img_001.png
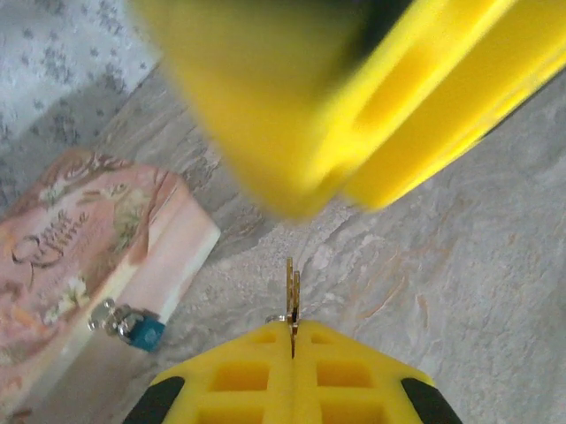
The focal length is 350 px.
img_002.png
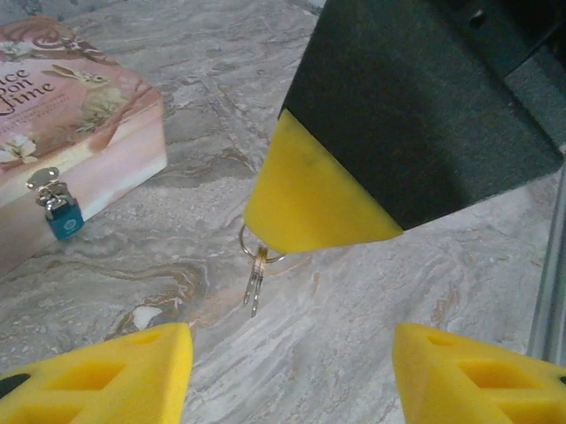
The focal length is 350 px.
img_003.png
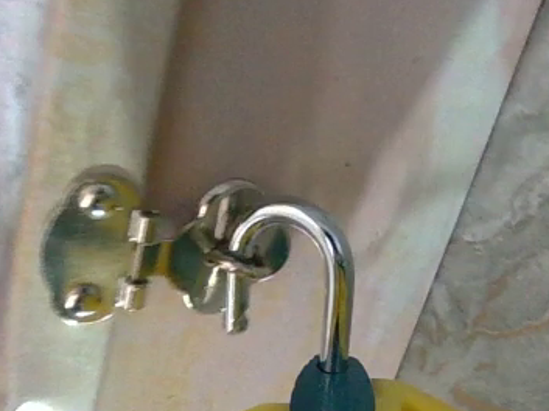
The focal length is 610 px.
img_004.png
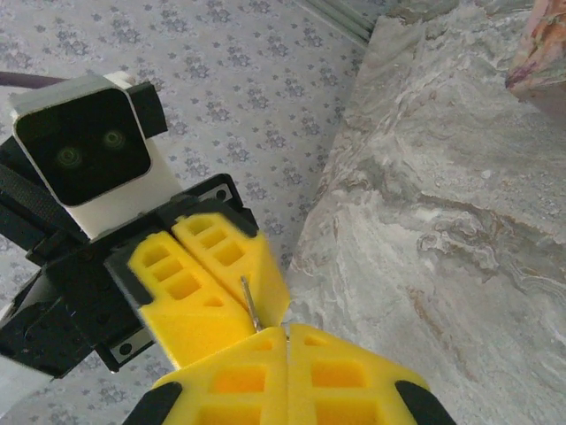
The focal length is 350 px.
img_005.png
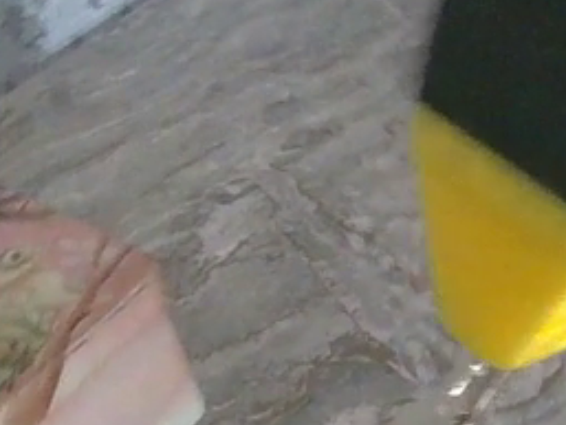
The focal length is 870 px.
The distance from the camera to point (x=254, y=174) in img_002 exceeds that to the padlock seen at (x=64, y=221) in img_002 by 0.105m.
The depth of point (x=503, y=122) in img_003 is 0.117m.
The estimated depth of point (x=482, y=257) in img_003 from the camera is 0.120m.
